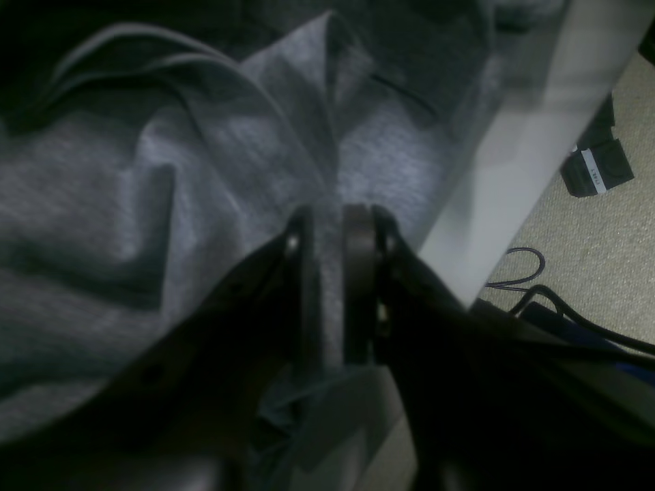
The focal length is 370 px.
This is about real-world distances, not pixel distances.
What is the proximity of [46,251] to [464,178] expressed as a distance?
15.0 cm

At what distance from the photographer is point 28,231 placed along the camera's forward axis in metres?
0.127

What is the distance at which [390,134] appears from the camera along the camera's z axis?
5.38 inches

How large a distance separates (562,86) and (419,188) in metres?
0.065

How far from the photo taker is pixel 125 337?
12.8cm

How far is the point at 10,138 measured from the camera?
127mm

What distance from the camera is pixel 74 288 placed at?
128mm

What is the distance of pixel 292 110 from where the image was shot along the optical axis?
12.1 centimetres

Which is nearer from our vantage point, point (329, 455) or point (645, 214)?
point (329, 455)

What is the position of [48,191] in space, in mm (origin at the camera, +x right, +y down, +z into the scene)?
(-94, -18, 128)

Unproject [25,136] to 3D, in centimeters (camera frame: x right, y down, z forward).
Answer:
(-10.1, -3.7, 12.7)

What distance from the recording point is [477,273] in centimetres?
14.2

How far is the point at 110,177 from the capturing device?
12.6 centimetres

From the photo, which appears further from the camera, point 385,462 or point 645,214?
point 645,214

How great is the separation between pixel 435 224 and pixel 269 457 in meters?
0.114

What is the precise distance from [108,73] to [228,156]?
1.83 inches

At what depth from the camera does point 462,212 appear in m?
0.142

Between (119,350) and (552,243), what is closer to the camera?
(119,350)

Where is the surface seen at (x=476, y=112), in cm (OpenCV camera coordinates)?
(5.3, -4.7, 13.1)

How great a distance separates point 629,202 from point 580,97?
864 millimetres
